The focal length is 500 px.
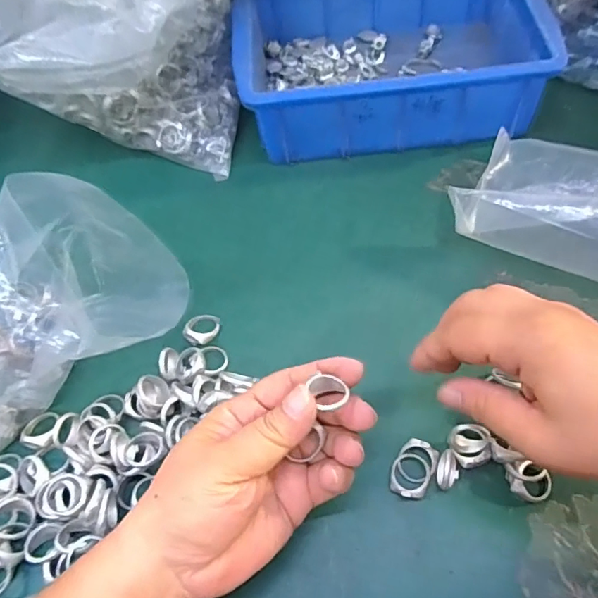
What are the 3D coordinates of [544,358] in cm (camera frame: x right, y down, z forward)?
(9.9, 2.4, 19.4)

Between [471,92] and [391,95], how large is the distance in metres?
0.06

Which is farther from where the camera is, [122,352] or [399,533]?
[122,352]

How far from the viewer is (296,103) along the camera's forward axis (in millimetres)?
369

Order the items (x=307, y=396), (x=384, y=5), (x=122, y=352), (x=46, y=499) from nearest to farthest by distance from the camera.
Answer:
(x=307, y=396), (x=46, y=499), (x=122, y=352), (x=384, y=5)

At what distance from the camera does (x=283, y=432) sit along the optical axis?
0.23 metres

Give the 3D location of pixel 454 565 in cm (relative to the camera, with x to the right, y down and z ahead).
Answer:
(8.5, 14.4, 26.1)

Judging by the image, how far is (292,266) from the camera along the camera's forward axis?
372mm

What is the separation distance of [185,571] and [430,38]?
0.47m

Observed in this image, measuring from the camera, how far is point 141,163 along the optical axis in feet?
1.48

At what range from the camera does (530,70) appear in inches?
13.92

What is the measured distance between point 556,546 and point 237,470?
181mm

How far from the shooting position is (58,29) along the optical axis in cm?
35.8

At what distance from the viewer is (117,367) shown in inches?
13.52

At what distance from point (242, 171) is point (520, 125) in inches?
9.09

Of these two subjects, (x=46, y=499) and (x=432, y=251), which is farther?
(x=432, y=251)

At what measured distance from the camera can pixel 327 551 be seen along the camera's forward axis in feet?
0.89

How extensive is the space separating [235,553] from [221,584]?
0.046 feet

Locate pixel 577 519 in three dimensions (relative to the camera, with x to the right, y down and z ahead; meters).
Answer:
(0.154, 0.122, 0.262)

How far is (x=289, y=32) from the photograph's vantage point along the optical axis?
0.49 meters

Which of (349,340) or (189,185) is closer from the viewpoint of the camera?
(349,340)

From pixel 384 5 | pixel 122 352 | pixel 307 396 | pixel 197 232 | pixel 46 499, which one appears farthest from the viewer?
pixel 384 5

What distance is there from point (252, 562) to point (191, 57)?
38.0cm
